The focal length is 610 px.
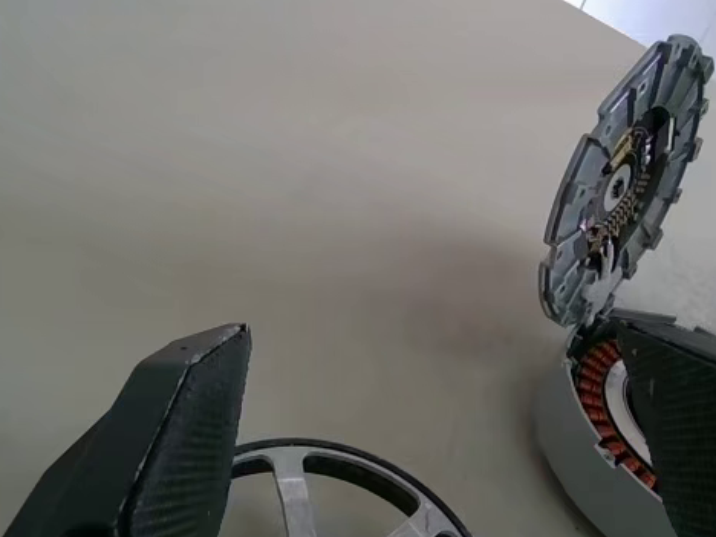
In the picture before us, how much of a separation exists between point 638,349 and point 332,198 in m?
0.190

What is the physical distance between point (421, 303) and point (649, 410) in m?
0.139

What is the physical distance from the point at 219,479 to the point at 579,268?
126 millimetres

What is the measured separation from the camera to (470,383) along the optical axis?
0.668 ft

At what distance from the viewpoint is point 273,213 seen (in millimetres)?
250

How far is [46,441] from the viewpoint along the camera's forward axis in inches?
5.84

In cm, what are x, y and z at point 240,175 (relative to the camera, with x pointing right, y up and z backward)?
(-5.2, 4.1, -26.6)

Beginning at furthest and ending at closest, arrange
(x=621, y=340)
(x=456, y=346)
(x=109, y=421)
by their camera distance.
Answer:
(x=456, y=346) > (x=621, y=340) > (x=109, y=421)

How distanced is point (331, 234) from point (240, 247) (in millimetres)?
40

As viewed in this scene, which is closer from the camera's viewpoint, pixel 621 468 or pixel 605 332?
pixel 621 468

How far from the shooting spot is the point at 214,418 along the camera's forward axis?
86 mm

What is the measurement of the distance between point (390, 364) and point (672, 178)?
0.114m

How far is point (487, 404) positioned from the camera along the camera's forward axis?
198 millimetres

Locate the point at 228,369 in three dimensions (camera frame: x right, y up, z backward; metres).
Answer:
(-0.021, -0.016, -0.095)

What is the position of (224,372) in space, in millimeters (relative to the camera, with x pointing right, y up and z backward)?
(-21, -16, -92)

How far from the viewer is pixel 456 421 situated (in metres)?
0.189

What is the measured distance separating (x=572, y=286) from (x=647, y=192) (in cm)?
4.9

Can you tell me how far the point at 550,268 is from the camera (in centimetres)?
16.0

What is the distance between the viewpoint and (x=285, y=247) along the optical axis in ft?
0.770

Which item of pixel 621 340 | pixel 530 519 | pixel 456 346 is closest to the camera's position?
pixel 621 340

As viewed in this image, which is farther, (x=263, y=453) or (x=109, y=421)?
(x=263, y=453)

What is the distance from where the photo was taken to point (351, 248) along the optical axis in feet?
0.803
